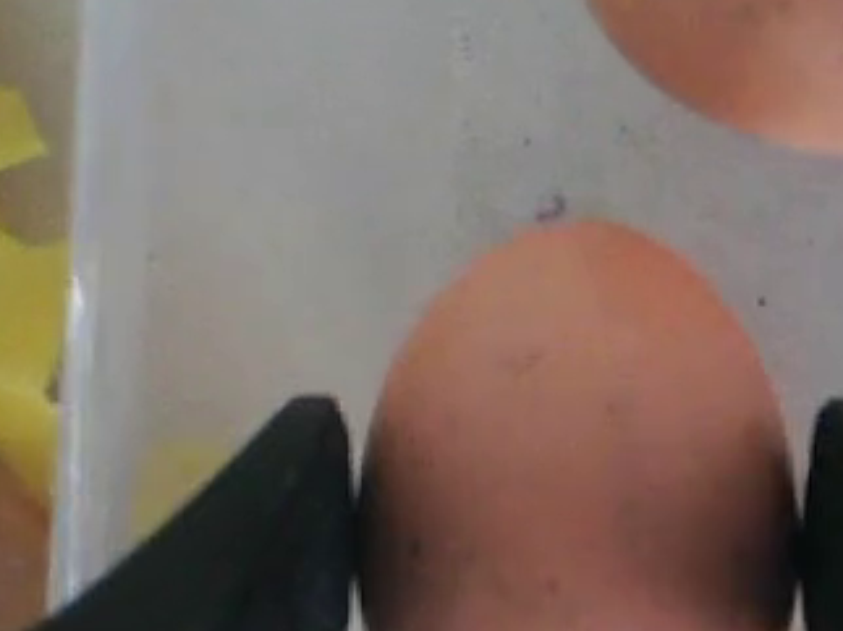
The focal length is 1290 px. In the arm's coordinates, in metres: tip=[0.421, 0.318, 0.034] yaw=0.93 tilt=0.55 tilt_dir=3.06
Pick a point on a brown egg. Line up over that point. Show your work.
Brown egg: pixel (579, 517)
Where the gripper would land: (587, 490)
Offset right in the picture ≈ 0.004 m
Offset up in the picture ≈ 0.001 m
Picture right, in the arm's axes = (cos(yaw), sin(yaw)) = (cos(0.93), sin(0.93)) = (0.598, 0.802)
Picture up, in the arm's axes = (-sin(yaw), cos(yaw)) = (-0.802, 0.598)
Move = offset right × picture right + offset up × picture up = 0.004 × (0.598, 0.802) + 0.001 × (-0.802, 0.598) = (0.002, 0.004) m
New position = tip + move = (0.421, 0.318) + (0.002, 0.004) = (0.423, 0.322) m
Length of the move = √(0.002² + 0.004²) = 0.004 m
Lined up to begin with (within 0.02 m)? 0.004 < 0.02, so yes
